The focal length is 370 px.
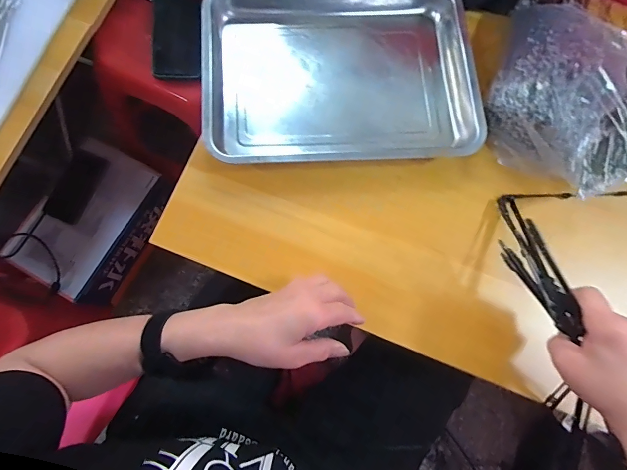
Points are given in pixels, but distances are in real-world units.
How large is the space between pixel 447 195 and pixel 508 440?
766 millimetres

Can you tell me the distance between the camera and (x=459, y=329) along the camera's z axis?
45.7 centimetres

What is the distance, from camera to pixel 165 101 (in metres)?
0.729

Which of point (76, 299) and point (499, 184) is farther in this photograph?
point (76, 299)

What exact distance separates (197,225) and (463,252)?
0.325 m

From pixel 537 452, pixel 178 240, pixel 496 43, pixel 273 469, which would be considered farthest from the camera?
pixel 537 452

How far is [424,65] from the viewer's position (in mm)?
522

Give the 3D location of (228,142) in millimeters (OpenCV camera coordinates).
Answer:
(-111, -118, 466)

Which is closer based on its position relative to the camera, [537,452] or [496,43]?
[496,43]

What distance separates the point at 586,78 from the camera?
0.462 meters

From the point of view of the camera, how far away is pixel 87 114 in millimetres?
760

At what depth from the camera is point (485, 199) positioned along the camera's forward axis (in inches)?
19.44

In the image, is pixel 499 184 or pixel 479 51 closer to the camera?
pixel 499 184

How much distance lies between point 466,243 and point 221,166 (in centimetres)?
31.3

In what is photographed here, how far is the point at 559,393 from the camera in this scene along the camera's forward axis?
435mm

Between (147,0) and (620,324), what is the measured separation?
0.761m

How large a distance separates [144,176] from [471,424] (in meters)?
0.978

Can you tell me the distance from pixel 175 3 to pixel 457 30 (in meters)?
0.451

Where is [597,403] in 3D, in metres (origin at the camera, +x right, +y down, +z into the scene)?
(0.243, 0.146, 0.348)

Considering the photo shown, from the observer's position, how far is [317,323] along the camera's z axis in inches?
13.40

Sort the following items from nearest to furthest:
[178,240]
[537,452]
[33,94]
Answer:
[178,240]
[33,94]
[537,452]

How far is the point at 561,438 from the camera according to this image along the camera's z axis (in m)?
0.921

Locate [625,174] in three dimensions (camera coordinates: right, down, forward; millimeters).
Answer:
(363, -71, 477)
